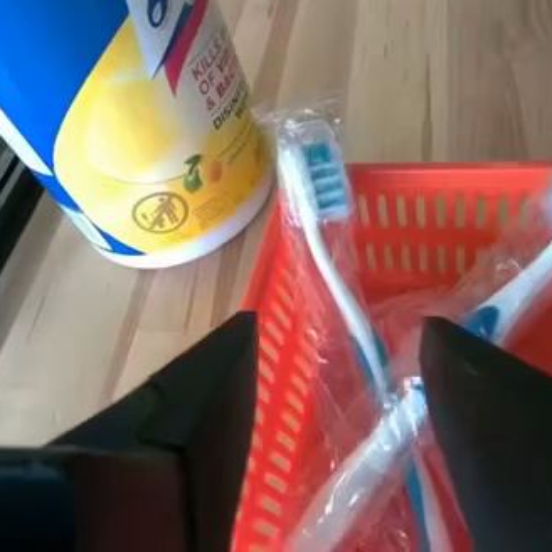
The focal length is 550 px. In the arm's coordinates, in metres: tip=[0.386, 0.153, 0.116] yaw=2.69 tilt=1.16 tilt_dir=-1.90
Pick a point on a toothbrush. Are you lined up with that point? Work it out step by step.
Toothbrush: at (310, 162)
Going straight down, the gripper lands at: (387, 462)
Error right in the picture ~ -0.010 m
Error up in the picture ~ 0.093 m
Picture right, in the arm's axes = (cos(yaw), sin(yaw)) = (cos(2.69), sin(2.69)) = (-0.900, 0.436)
Picture up, in the arm's axes = (-sin(yaw), cos(yaw)) = (-0.436, -0.900)
Move = error right * picture right + error up * picture up = -0.010 * (-0.900, 0.436) + 0.093 * (-0.436, -0.900) = (-0.032, -0.088) m
New position = tip + move = (0.386, 0.153) + (-0.032, -0.088) = (0.354, 0.065) m
Distance to move = sqrt((-0.032)**2 + (-0.088)**2) = 0.094 m
Lined up (within 0.02 m)? 0.094 >= 0.02, so no
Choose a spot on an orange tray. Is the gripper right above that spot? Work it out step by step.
Orange tray: at (433, 209)
Going straight down, the gripper lands at: (387, 462)
Error right in the picture ~ 0.029 m
Error up in the picture ~ 0.089 m
Picture right, in the arm's axes = (cos(yaw), sin(yaw)) = (cos(2.69), sin(2.69)) = (-0.900, 0.436)
Picture up, in the arm's axes = (-sin(yaw), cos(yaw)) = (-0.436, -0.900)
Move = error right * picture right + error up * picture up = 0.029 * (-0.900, 0.436) + 0.089 * (-0.436, -0.900) = (-0.065, -0.067) m
New position = tip + move = (0.386, 0.153) + (-0.065, -0.067) = (0.321, 0.086) m
Distance to move = sqrt((-0.065)**2 + (-0.067)**2) = 0.093 m
Lined up (within 0.02 m)? 0.093 >= 0.02, so no
